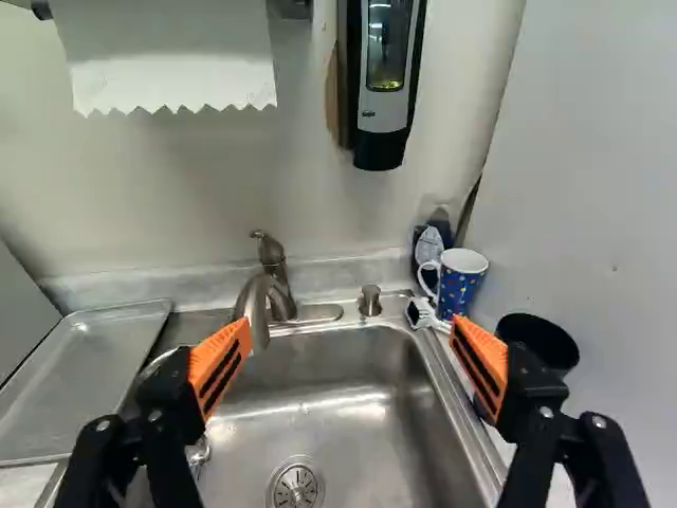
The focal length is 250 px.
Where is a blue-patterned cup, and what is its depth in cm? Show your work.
Position in the image: (463, 267)
Edges: (431, 296), (488, 265)
Apparent size = sqrt((488 - 431)^2 + (296 - 265)^2) = 65 px
True size: about 13.4 cm
Depth = focal length * true size / apparent size = 250 * 13.4 / 65 = 51.5 cm
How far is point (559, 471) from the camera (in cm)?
33.9
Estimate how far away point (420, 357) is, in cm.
49.3
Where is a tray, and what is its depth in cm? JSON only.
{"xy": [76, 378], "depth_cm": 44.1}
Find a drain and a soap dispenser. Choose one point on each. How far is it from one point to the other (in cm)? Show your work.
Drain: at (297, 484), depth: about 49.9 cm
Soap dispenser: at (384, 29), depth: about 32.2 cm
Gap in the image plane: about 76.1 cm
Depth gap = 49.9 - 32.2 = 17.7 cm
Distance = sqrt(gap in the image plane^2 + depth gap^2) = sqrt(76.1^2 + 17.7^2) = 78.1 cm
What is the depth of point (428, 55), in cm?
41.3
